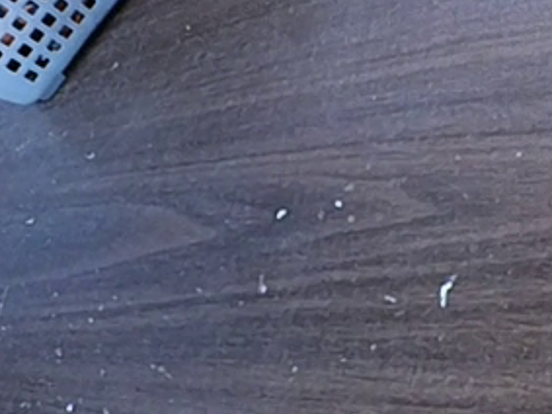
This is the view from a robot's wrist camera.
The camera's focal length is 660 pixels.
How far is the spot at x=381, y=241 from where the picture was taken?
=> 0.188 m
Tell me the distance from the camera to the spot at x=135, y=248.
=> 0.254 m
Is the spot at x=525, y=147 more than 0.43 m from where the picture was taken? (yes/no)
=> no
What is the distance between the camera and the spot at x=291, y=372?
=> 0.185 m
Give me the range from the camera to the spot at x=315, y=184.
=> 0.213 m
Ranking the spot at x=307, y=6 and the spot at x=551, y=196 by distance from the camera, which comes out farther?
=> the spot at x=307, y=6
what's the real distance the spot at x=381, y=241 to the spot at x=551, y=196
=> 0.050 m
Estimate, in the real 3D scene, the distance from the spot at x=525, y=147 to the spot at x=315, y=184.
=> 0.069 m
